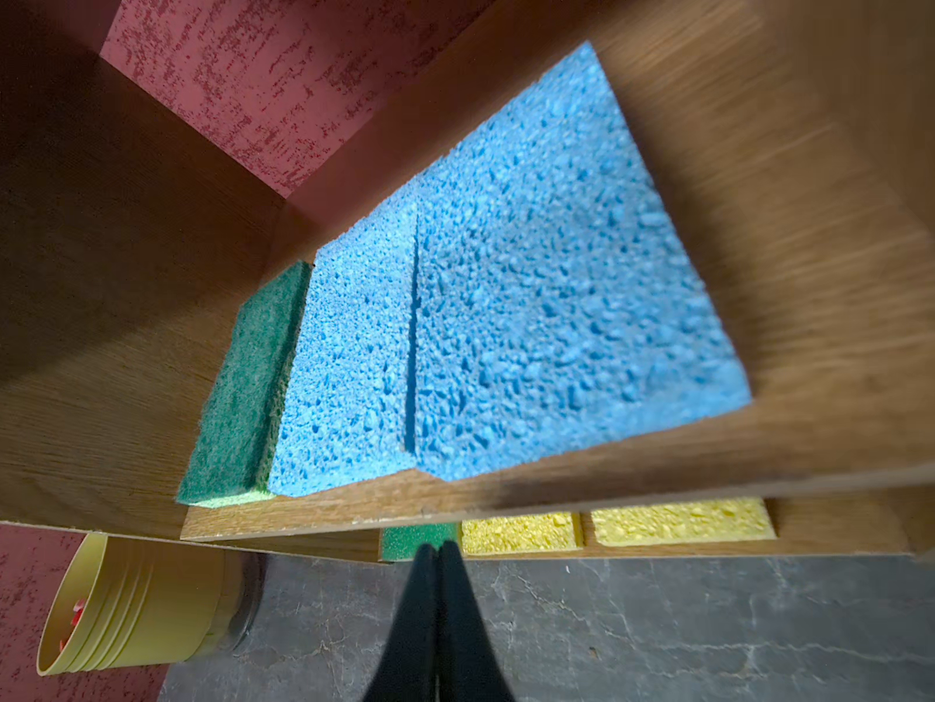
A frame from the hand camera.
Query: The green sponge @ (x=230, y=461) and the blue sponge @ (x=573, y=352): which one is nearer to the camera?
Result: the blue sponge
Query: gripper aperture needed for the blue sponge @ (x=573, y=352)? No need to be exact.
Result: around 7cm
